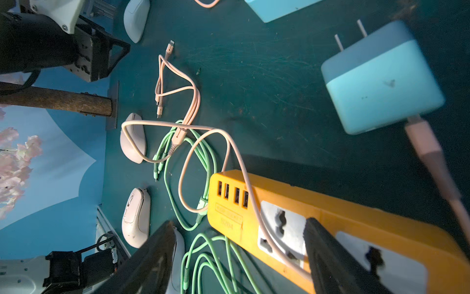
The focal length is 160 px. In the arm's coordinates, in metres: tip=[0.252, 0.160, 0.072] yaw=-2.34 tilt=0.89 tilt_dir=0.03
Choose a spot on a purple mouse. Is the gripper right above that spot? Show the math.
Purple mouse: at (180, 252)
Spot straight below the gripper: (268, 215)
Error right in the image ~ -0.159 m
Error up in the image ~ -0.087 m
Image right, in the arm's axes = (cos(yaw), sin(yaw)) = (cos(-2.34), sin(-2.34)) = (-0.696, -0.718)
Image up, in the arm's axes = (-sin(yaw), cos(yaw)) = (0.718, -0.696)
Move = error right * image right + error up * image up = -0.159 * (-0.696, -0.718) + (-0.087) * (0.718, -0.696) = (0.048, 0.175) m
Target = tip + move = (0.252, 0.160) + (0.048, 0.175) = (0.300, 0.335) m
Length of the move = sqrt(0.048**2 + 0.175**2) = 0.181 m
Lined up (within 0.02 m)? 0.181 >= 0.02, so no
